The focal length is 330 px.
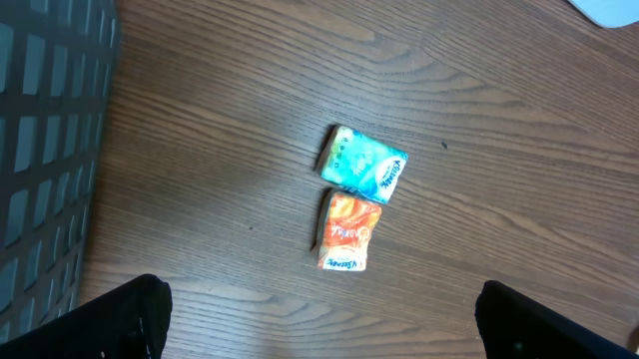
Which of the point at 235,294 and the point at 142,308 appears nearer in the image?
the point at 142,308

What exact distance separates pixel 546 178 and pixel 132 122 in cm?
44.4

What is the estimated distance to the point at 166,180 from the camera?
0.300 metres

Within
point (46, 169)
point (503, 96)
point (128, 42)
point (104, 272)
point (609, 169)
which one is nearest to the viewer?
point (46, 169)

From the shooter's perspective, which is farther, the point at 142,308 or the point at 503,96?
the point at 503,96

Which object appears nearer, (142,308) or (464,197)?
(142,308)

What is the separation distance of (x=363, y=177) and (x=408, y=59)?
0.416ft

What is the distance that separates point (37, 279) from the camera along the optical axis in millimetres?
190

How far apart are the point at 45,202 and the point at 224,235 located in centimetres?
15.5

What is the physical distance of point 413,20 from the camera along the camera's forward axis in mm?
314

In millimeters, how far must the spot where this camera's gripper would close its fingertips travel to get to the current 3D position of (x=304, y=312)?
279

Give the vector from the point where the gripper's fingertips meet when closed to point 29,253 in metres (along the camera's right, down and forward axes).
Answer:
(-0.158, 0.006, 0.079)

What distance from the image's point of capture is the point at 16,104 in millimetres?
138

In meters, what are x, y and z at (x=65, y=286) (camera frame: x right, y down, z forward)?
(-0.201, 0.084, 0.252)

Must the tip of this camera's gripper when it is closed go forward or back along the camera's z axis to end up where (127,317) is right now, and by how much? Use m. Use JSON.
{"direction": "back", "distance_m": 0.017}

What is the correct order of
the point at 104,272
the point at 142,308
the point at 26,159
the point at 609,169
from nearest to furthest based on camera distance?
1. the point at 142,308
2. the point at 26,159
3. the point at 104,272
4. the point at 609,169

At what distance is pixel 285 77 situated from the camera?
0.989ft

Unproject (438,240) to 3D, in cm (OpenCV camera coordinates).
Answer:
(13.2, 6.8, 36.5)

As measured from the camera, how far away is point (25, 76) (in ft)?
0.462

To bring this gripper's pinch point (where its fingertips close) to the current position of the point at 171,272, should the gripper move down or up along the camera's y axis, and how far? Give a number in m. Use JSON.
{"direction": "down", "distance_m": 0.057}

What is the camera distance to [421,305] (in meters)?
0.378

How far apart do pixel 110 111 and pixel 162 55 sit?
0.067 m

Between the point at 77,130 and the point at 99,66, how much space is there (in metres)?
0.054

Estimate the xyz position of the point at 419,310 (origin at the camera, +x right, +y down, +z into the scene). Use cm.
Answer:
(11.6, 15.3, 37.9)

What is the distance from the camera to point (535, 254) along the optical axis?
396 mm

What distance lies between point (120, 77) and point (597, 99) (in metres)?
0.501

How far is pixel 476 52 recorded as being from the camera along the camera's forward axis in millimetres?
332
